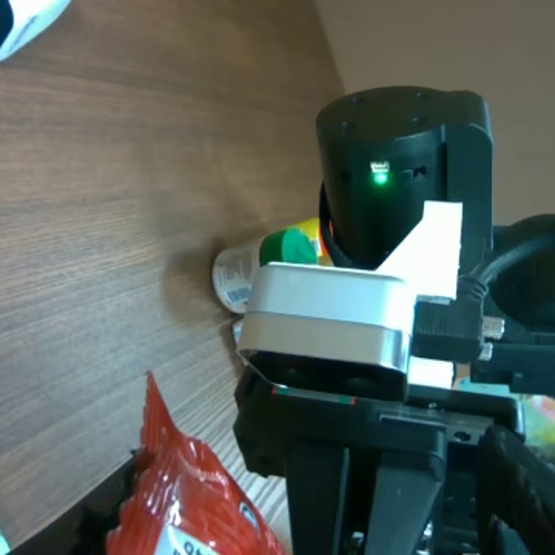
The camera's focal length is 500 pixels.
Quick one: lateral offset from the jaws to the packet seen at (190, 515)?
Left 2.2 cm.
